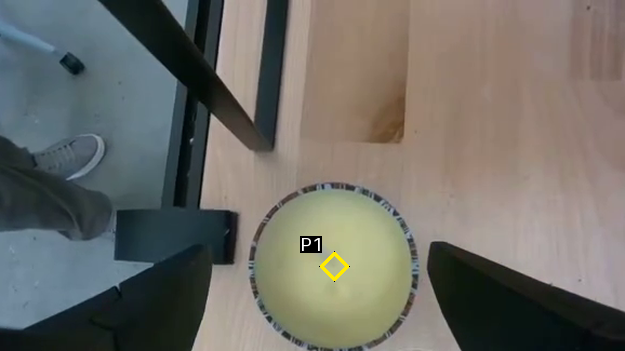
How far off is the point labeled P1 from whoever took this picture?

Roughly 12.3 centimetres from the viewpoint.

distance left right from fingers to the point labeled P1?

My estimate is 0.7 centimetres right.

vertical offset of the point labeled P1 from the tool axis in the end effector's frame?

Nudge it 1.0 centimetres down.

